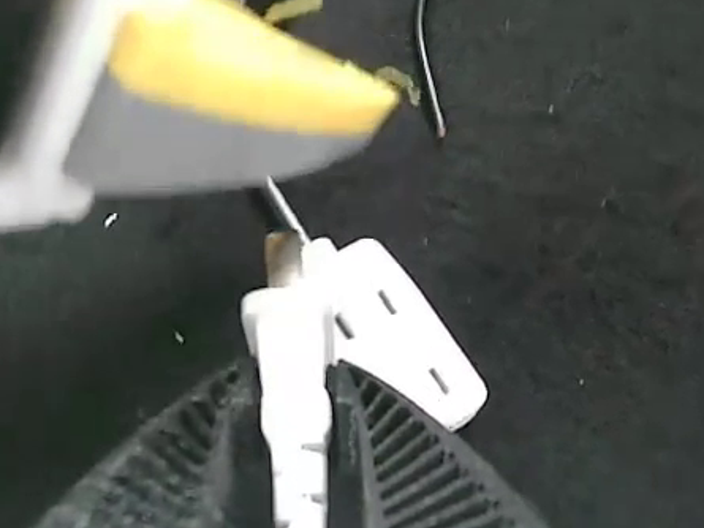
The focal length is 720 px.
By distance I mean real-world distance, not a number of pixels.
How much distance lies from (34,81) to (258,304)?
60mm

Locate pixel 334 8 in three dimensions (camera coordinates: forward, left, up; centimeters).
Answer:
(22.1, 0.5, 7.8)

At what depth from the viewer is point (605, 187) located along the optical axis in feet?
0.663

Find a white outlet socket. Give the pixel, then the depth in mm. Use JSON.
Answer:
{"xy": [399, 324], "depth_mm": 163}

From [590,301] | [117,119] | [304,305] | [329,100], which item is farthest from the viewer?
[590,301]

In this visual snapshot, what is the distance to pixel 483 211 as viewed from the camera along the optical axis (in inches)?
7.74

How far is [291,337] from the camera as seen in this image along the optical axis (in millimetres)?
124

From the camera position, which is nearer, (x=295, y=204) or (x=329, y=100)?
(x=329, y=100)

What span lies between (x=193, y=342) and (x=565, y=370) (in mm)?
93

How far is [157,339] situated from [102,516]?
0.295 ft

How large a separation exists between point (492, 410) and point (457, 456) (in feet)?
0.252

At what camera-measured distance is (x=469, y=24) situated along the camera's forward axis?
0.222m

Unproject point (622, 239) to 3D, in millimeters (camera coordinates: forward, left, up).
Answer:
(196, -73, 7)

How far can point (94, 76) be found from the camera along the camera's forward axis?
78 millimetres

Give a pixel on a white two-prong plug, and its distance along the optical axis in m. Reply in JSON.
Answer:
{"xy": [293, 324], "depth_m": 0.125}

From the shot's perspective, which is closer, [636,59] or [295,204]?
[295,204]

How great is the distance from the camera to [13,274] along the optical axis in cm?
18.0

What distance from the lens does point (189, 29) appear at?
0.082 m

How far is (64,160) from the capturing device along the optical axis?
0.269 ft
